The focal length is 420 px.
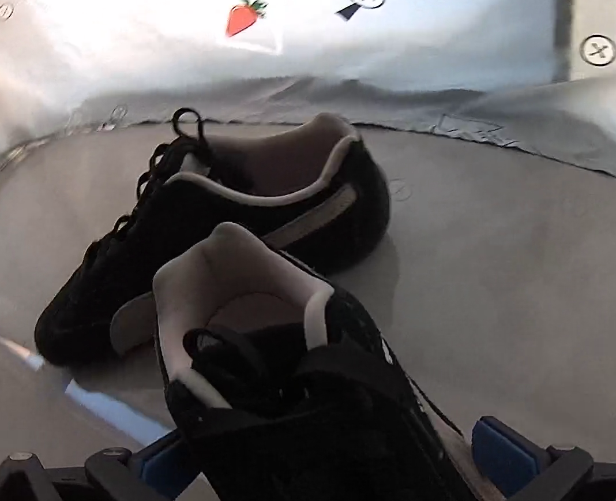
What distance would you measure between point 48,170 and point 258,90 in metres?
0.33

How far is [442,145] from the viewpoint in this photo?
0.31 meters

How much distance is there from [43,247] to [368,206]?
33.8 centimetres

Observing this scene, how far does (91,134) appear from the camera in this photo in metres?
0.57

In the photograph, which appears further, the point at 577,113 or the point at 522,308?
the point at 577,113

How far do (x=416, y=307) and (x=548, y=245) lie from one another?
0.290 feet

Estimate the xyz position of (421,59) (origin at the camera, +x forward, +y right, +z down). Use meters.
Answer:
(0.346, 0.094, -0.171)

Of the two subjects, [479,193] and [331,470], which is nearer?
[331,470]

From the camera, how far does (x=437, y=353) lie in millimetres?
194

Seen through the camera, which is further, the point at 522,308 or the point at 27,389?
the point at 27,389

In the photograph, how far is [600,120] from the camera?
0.882 ft

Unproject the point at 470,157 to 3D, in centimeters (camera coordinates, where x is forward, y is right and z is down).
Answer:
(29.1, 11.4, -7.0)

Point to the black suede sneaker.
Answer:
[236,232]

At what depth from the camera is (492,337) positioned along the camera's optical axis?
191mm

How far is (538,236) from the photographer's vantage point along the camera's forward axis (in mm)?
226

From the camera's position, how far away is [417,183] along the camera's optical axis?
28.4 centimetres

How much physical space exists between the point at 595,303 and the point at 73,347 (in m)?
0.30

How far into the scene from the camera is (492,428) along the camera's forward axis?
0.11 m
